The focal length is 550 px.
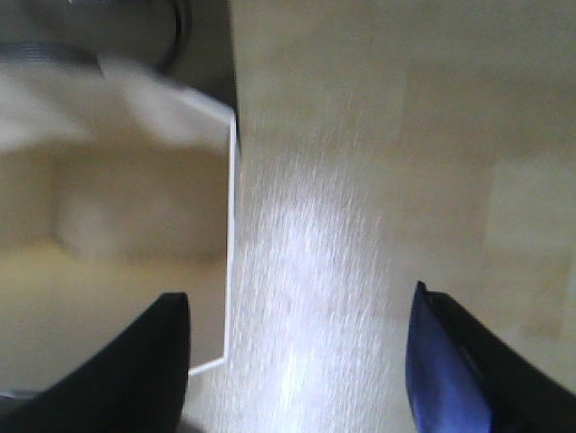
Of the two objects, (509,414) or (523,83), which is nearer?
(509,414)

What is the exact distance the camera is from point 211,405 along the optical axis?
0.815 m

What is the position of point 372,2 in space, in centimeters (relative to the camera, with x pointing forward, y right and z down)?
(79.6, 12.5, -31.5)

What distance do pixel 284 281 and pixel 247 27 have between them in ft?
1.227

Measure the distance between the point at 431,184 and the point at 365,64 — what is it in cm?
20.5

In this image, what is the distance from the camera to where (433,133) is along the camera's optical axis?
32.06 inches

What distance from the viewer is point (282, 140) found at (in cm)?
80.1

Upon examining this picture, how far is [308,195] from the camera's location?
808 mm

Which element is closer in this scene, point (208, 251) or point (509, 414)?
point (509, 414)

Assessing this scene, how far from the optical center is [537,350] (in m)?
0.840

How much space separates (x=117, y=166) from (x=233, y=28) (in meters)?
0.259

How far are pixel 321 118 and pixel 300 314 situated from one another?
290mm

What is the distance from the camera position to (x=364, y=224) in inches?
32.06

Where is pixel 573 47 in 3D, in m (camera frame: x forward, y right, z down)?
(0.818, 0.435, -0.258)

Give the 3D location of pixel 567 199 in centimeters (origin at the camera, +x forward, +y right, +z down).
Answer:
(83.2, 42.9, -2.7)

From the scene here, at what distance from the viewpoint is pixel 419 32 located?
0.804m

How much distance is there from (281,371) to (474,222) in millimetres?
364

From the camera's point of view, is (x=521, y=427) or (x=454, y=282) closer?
(x=521, y=427)

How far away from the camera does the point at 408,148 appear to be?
813mm

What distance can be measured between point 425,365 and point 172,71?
744 millimetres

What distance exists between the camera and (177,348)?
102mm
